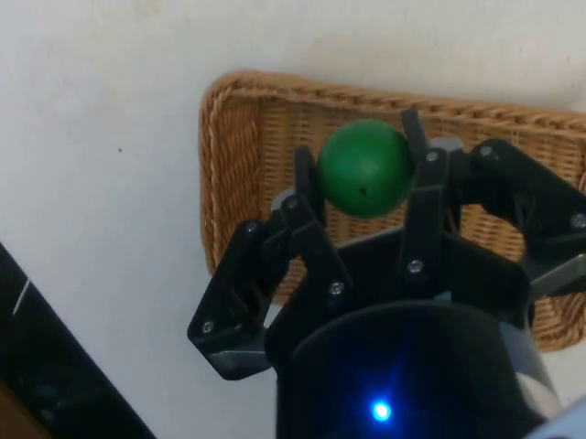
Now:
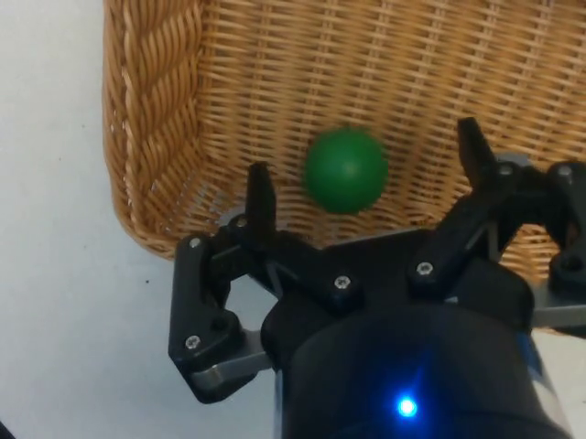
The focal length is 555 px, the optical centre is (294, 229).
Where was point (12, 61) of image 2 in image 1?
[141, 146]
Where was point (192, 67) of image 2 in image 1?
[252, 149]
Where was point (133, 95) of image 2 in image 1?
[215, 176]
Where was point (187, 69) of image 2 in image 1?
[248, 151]
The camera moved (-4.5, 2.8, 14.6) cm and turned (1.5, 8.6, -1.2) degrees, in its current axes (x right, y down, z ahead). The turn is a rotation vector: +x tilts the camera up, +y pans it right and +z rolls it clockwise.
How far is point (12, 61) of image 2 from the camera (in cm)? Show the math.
In image 1: (141, 146)
Lens distortion: small
With the camera's turn undone = (141, 146) rotated by (-1.5, -8.6, 1.2) degrees = (49, 152)
Disparity in y = 152 - 61 = 91 px
Pixels from centre = 152 - 229 = -77 px
Depth = (focal length * move down - pixels from centre * move ahead) / disparity = (555 * 2.8 - (-77) * 14.6) / 91 = (1554 - (-1124.2)) / 91 = 2678.2 / 91 = 29.4 cm
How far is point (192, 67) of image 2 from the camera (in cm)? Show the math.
In image 1: (252, 149)
Lens distortion: small
With the camera's turn undone = (252, 149) rotated by (-1.5, -8.6, 1.2) degrees = (168, 160)
Disparity in y = 160 - 67 = 93 px
Pixels from centre = 160 - 229 = -69 px
Depth = (focal length * move down - pixels from centre * move ahead) / disparity = (555 * 2.8 - (-69) * 14.6) / 93 = (1554 - (-1007.4)) / 93 = 2561.4 / 93 = 27.5 cm
